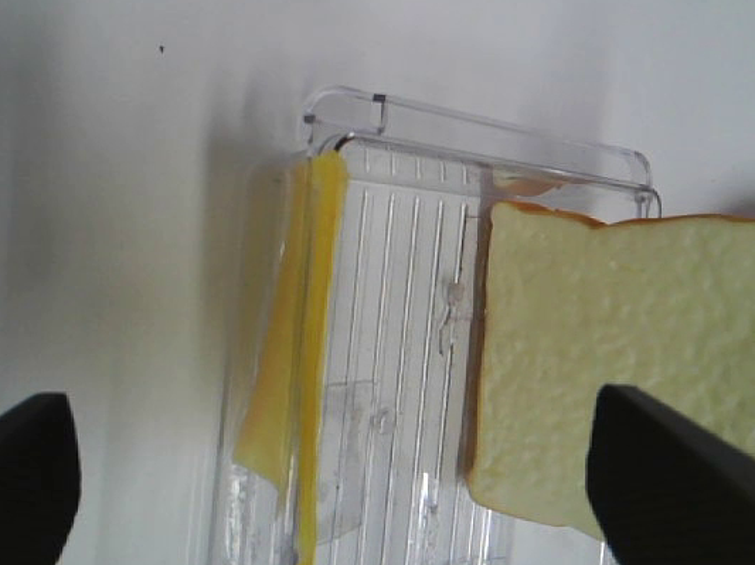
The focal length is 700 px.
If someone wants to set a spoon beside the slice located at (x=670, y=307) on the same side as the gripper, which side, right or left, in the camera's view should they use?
left
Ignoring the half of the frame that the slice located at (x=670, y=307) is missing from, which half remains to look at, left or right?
right
